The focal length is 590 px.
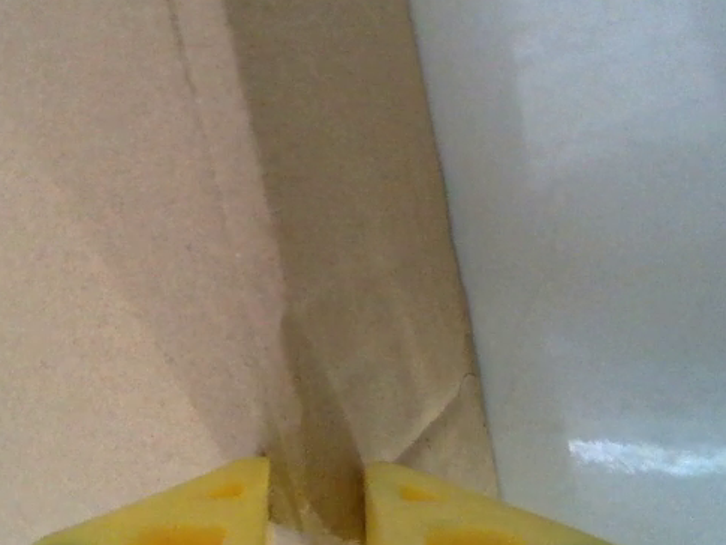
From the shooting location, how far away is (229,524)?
6.8 centimetres

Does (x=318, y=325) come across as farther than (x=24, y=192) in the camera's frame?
No

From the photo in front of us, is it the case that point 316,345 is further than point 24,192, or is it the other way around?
point 24,192

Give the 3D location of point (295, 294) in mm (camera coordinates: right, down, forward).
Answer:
(-11, 3, 92)

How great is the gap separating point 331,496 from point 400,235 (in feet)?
0.154

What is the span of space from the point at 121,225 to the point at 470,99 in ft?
0.251

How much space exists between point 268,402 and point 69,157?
7.7cm

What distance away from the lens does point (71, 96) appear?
120mm

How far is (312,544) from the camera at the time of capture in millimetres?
94

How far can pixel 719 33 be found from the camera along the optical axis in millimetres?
87

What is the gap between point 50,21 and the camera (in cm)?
11.8

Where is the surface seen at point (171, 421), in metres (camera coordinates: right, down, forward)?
(-0.045, 0.035, 0.136)

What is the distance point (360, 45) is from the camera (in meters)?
0.102

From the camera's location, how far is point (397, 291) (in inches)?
4.26

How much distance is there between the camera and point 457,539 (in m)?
0.072

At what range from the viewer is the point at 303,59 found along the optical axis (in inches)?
3.70

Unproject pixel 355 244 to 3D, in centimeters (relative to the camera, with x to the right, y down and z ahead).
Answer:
(-0.1, -0.5, 10.1)

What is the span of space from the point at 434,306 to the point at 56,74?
9.4cm

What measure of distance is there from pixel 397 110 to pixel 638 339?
0.192ft

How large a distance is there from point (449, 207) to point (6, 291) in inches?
5.24
